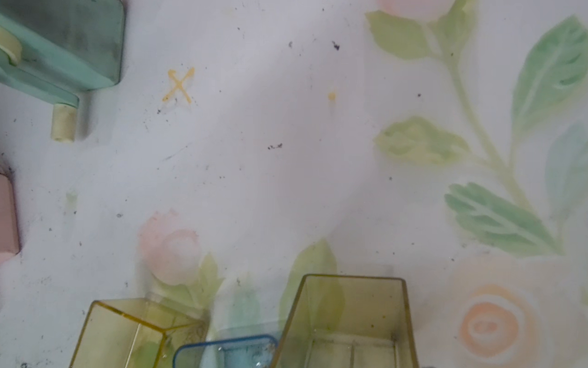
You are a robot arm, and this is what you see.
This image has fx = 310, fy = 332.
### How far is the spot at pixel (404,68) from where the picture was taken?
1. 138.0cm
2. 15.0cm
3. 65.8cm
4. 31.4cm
2

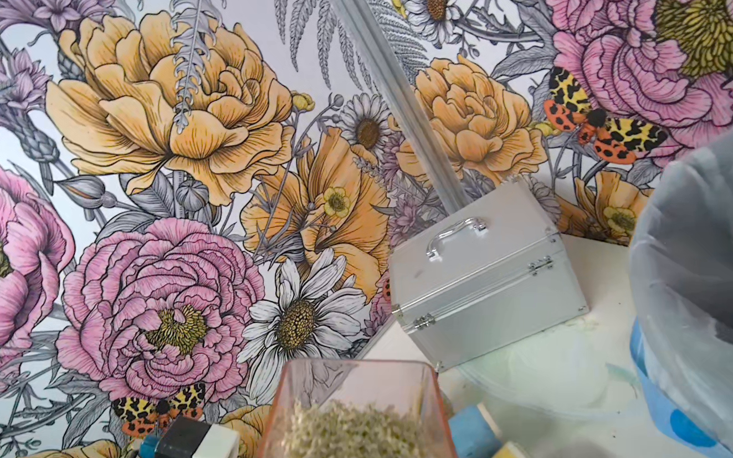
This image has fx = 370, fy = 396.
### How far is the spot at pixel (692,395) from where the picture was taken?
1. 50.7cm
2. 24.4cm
2

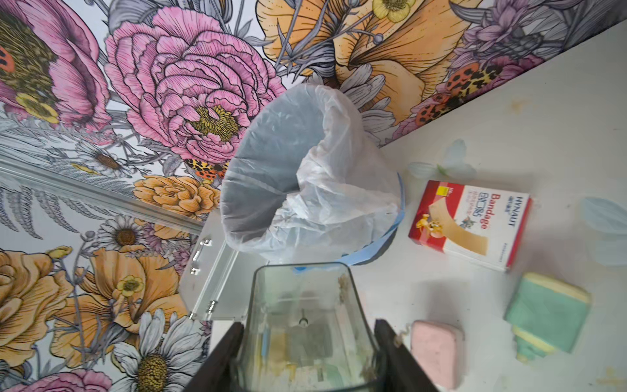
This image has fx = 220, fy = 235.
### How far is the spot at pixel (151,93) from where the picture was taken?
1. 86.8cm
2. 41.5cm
2

